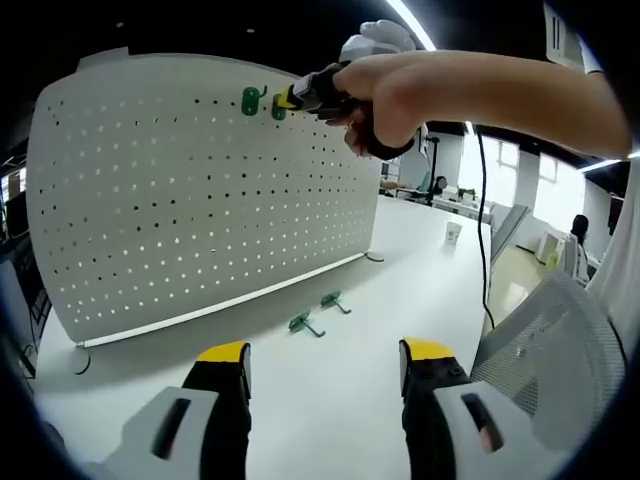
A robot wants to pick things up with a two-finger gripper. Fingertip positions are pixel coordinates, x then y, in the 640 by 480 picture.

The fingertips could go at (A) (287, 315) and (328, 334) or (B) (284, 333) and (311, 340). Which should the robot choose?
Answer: A

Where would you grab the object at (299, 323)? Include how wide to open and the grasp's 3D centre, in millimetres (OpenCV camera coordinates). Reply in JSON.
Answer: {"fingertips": [[284, 320], [323, 329]], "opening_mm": 60, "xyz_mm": [-30, 118, 297]}

